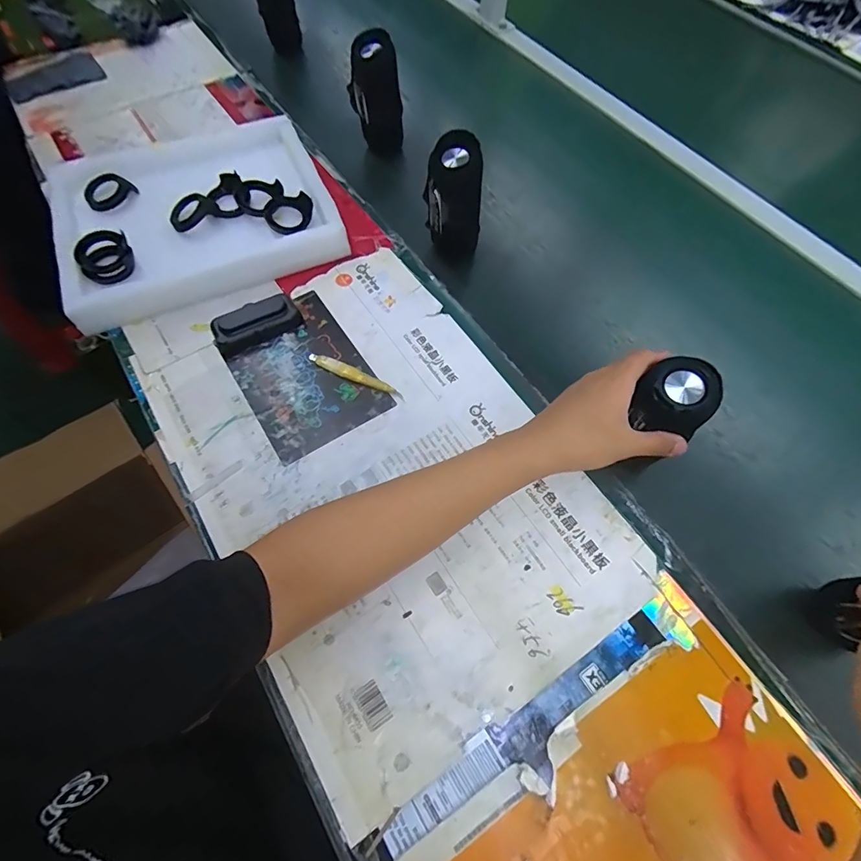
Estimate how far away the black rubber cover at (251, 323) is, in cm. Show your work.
Opposite edges: (214, 341), (296, 306)
Actual span ≈ 11.2 cm
Apparent span = √((296 − 214)² + (341 − 306)²) = 89 px
Focal length ≈ 450 px
Distance = focal length × actual span ÷ apparent span = 450 × 11.2 ÷ 89 = 56.6 cm
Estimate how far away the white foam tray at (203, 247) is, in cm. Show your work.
Opposite edges: (56, 261), (321, 179)
Actual span ≈ 38.5 cm
Apparent span = √((321 − 56)² + (261 − 179)²) = 277 px
Distance = focal length × actual span ÷ apparent span = 450 × 38.5 ÷ 277 = 62.5 cm
